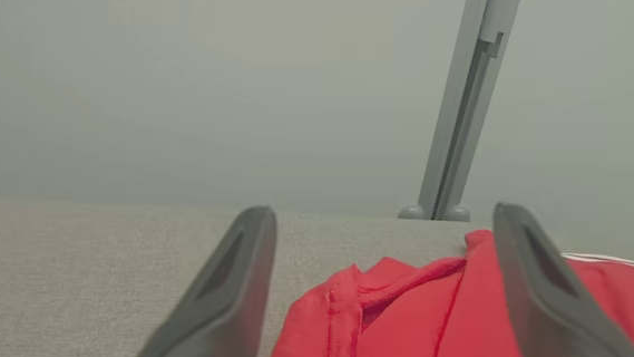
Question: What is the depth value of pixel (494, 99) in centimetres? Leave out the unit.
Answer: 74.0

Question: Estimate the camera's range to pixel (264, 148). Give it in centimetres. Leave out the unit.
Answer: 71.9

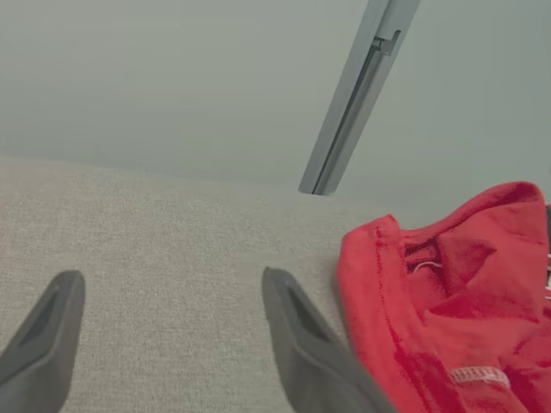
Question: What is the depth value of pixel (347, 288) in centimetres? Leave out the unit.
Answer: 26.6

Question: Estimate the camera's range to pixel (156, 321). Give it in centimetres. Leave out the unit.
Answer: 21.8

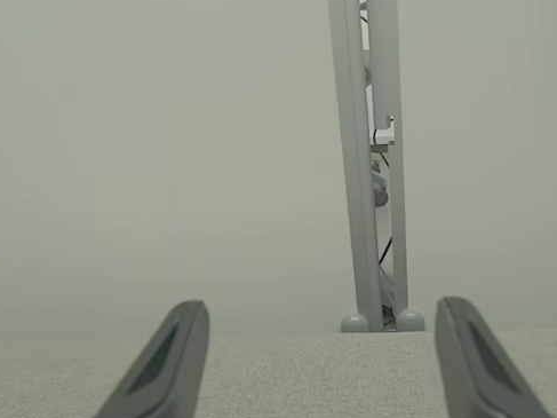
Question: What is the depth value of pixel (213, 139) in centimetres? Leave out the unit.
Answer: 72.0

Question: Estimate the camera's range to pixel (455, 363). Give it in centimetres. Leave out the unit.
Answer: 8.7

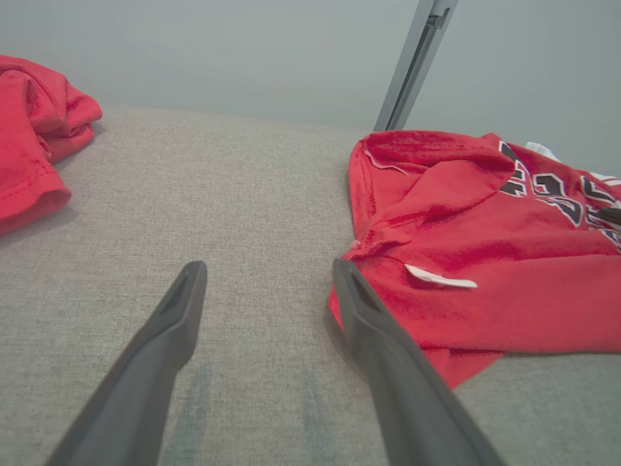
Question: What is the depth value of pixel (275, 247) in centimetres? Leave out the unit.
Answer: 19.8

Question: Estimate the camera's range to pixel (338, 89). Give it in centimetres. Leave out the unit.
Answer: 66.4

